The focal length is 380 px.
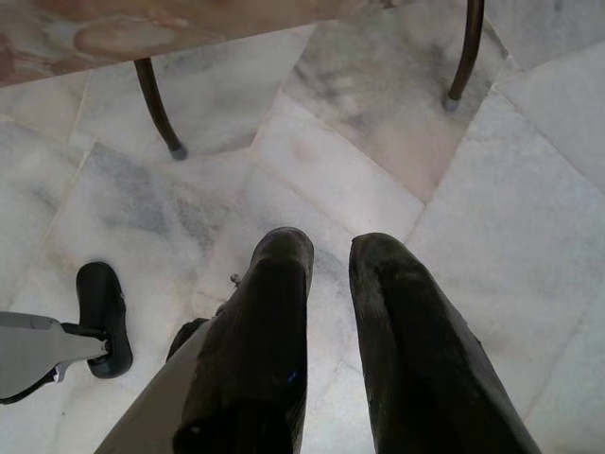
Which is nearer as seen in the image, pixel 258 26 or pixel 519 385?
pixel 258 26

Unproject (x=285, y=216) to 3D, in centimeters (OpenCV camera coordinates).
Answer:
(-2.1, -0.9, 63.3)

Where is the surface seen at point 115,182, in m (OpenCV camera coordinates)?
(-0.306, -0.066, 0.635)

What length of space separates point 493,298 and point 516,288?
4.1 centimetres

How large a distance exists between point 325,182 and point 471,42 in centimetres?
29.0

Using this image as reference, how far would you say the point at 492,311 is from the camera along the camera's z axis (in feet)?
2.071

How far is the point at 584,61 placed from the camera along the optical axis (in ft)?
2.055

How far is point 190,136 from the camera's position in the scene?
0.635 m

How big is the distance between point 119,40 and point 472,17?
43.2 cm

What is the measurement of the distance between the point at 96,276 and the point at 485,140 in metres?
0.686

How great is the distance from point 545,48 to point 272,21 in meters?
0.515

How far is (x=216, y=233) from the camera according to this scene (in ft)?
2.077

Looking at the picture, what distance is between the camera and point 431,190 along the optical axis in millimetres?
629

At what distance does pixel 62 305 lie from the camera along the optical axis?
0.636 meters

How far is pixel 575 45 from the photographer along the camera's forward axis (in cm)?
62.6

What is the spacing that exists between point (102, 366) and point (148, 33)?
1.657 ft

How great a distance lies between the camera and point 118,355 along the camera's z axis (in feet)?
2.004

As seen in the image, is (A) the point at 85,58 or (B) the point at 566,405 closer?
(A) the point at 85,58

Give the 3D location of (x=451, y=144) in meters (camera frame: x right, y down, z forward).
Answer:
(0.255, -0.129, 0.629)

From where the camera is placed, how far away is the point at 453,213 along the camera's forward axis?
629 mm
